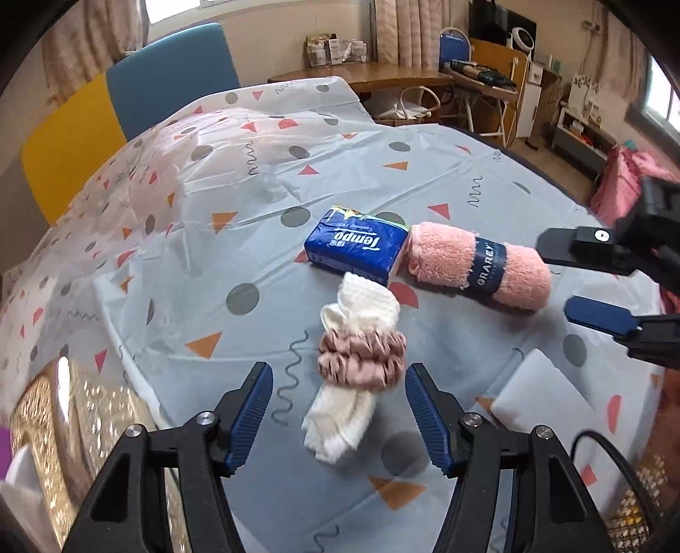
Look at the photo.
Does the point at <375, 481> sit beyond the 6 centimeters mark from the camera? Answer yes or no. Yes.
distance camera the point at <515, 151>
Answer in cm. 130.4 centimeters from the camera.
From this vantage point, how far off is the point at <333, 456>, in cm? Estimated at 12.7 centimeters.
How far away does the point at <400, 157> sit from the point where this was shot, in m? Its depth is about 0.309 meters.
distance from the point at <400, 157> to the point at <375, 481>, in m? I'd say 0.355 meters.
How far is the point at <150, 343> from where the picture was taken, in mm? I'd say 185 millimeters.
